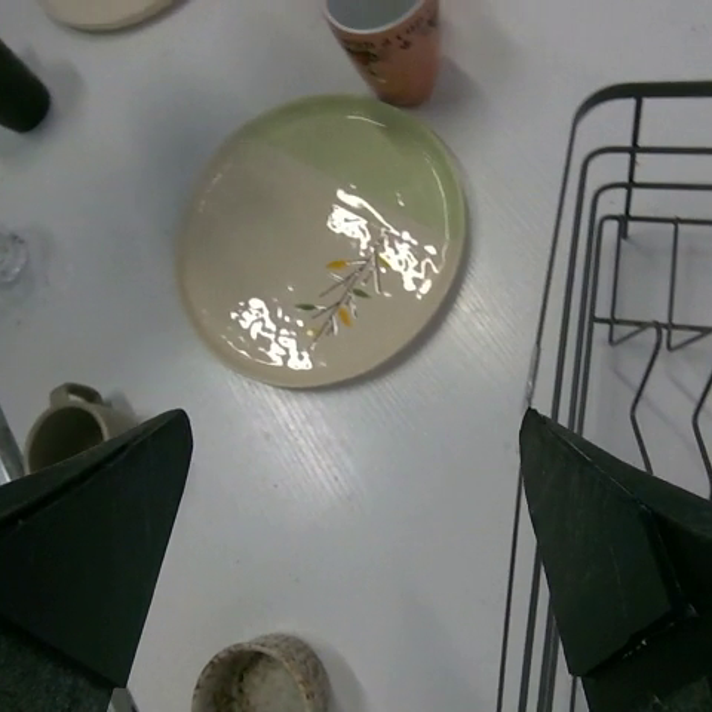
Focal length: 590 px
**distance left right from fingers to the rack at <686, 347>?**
18.2 centimeters to the right

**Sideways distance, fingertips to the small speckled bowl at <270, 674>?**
5.7 centimeters to the left

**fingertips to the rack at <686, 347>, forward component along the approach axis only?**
~13.4 centimeters

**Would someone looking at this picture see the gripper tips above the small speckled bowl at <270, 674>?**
yes

